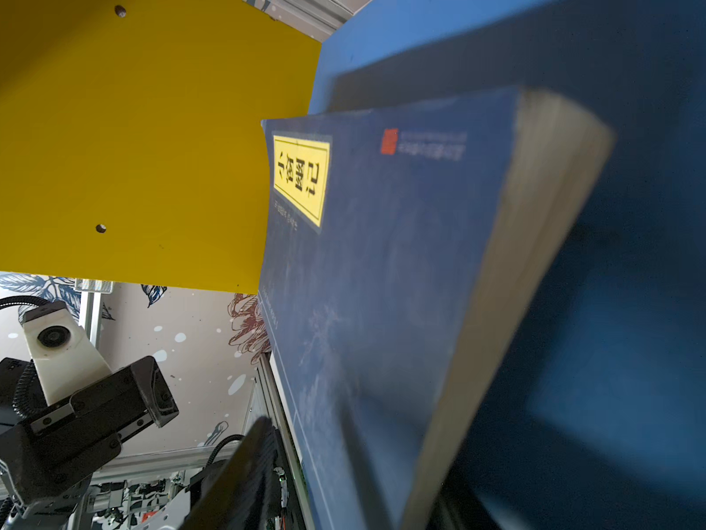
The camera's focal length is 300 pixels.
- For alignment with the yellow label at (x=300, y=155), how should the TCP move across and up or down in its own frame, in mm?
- 17 mm left; 64 mm up
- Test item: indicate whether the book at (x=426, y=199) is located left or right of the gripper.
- right
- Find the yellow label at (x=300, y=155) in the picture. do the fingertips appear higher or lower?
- lower
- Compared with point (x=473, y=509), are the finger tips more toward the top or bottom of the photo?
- top
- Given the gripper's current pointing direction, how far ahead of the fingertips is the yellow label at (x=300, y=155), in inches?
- approximately 3.7 in
